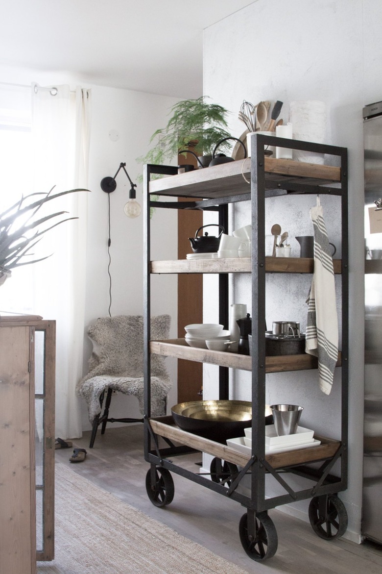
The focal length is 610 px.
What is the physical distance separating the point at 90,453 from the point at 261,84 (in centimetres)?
245

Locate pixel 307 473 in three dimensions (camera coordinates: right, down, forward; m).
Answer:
(0.50, 0.80, 2.63)

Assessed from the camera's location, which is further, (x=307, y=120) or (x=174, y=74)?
(x=174, y=74)

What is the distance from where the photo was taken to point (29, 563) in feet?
6.77

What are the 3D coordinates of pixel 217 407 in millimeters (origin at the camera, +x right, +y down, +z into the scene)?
(129, 593, 3027)

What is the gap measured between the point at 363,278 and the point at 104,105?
2.81 metres

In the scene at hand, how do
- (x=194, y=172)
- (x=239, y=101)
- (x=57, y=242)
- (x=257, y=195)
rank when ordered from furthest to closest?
(x=57, y=242)
(x=239, y=101)
(x=194, y=172)
(x=257, y=195)

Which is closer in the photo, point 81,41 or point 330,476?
point 330,476

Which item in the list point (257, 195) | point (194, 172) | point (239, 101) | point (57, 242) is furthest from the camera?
point (57, 242)

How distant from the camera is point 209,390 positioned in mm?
3443

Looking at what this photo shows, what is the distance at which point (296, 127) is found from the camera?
2525mm

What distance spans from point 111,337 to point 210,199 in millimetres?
1644

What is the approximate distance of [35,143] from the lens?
4.20 meters

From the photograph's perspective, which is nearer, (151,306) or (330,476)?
(330,476)

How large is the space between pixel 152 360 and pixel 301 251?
201 cm

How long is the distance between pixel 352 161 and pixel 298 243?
0.47 meters

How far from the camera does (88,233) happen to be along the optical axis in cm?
456

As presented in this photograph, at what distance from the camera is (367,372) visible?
248 cm

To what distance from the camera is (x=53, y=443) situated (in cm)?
229

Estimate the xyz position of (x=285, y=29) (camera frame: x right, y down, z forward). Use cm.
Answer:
(45, -121, 290)

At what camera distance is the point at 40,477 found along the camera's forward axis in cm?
229

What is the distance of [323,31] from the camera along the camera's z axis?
2680mm

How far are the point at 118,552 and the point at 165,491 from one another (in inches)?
21.3
